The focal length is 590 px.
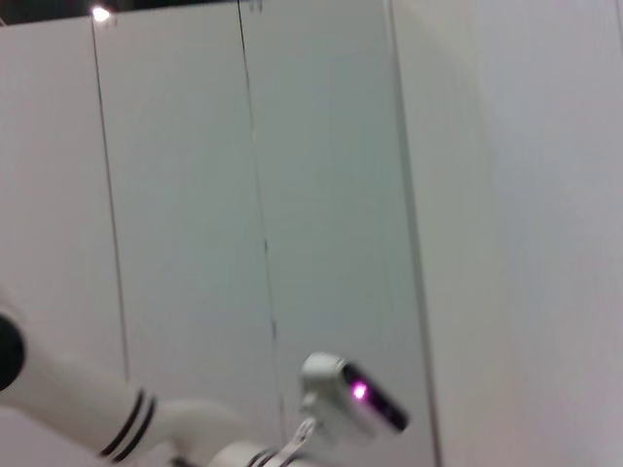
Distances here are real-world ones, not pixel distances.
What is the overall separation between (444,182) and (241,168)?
1.616 feet

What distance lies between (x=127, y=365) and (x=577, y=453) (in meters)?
0.99

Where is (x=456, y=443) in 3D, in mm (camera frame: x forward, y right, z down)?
(1311, 305, 459)

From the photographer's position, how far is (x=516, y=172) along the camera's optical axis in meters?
0.88

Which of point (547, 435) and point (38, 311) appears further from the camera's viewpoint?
point (38, 311)

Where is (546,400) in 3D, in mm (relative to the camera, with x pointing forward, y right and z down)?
(898, 345, 249)

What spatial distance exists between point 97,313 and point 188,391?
0.28 meters

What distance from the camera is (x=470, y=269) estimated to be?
1102 millimetres

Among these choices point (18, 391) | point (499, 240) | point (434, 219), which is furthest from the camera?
point (434, 219)

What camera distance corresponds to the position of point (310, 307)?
1411 mm

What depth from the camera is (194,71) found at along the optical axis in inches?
53.87

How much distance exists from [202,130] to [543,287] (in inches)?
33.75

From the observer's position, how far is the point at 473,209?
3.420ft

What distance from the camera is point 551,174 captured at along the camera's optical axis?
2.582ft

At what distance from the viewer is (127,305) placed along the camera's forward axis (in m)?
1.40

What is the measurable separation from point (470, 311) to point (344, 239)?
0.38 meters

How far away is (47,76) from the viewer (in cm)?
137.0

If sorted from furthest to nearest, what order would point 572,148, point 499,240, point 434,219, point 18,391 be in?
point 434,219
point 499,240
point 572,148
point 18,391

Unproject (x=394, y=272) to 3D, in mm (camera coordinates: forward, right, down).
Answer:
(1405, 183, 90)

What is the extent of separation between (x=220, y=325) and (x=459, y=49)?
820mm

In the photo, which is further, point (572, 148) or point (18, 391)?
point (572, 148)

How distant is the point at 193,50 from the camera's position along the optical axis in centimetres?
136.4

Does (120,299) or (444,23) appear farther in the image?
(120,299)
